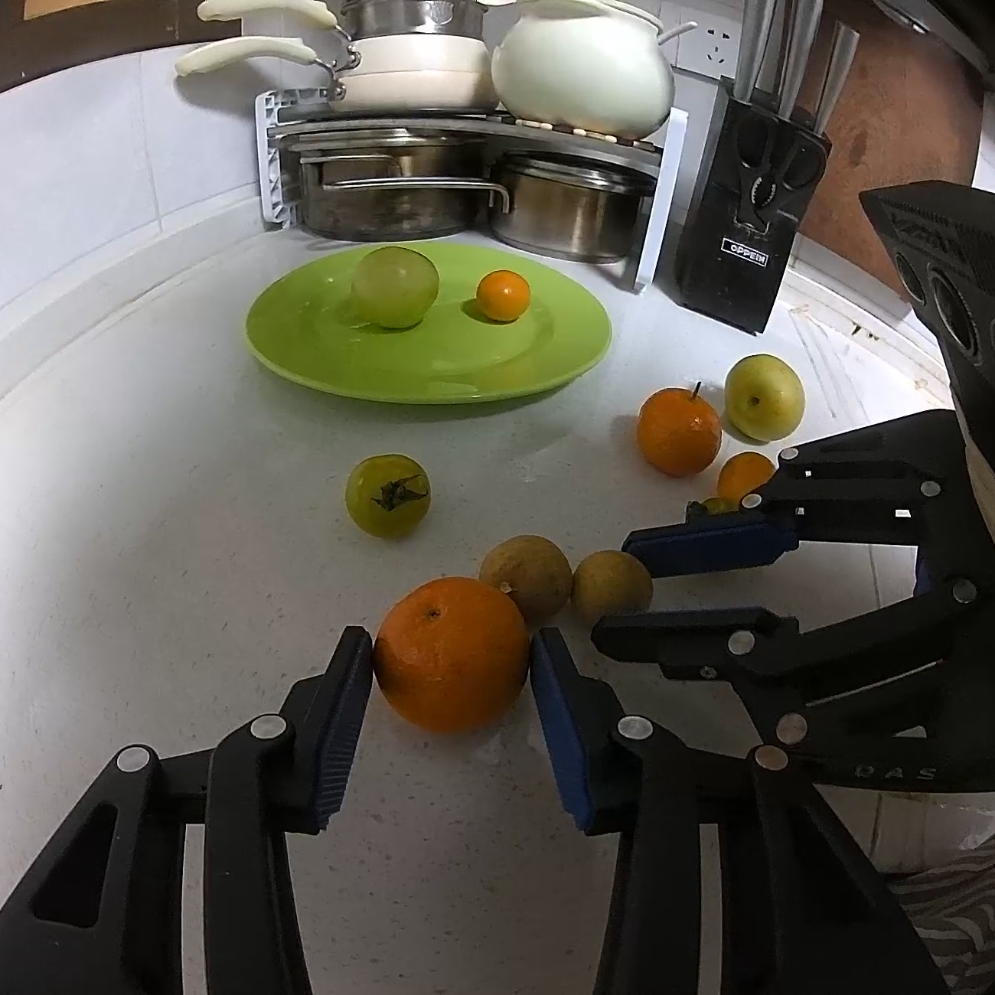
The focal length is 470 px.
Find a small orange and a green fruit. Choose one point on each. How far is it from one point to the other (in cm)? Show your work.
Small orange: pixel (449, 657), depth ~ 10.7 cm
Green fruit: pixel (394, 288), depth ~ 23.2 cm
Gap across the image ~ 16.0 cm
Depth gap = 23.2 - 10.7 = 12.5 cm
Straight-line distance = sqrt(gap across the image**2 + depth gap**2) = sqrt(16.0**2 + 12.5**2) = 20.3 cm
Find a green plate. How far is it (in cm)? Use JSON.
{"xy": [305, 330], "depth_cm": 25.1}
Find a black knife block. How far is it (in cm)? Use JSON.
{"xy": [730, 264], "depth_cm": 29.5}
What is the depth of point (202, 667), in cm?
13.3
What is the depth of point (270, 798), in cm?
6.3
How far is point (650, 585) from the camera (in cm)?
14.1
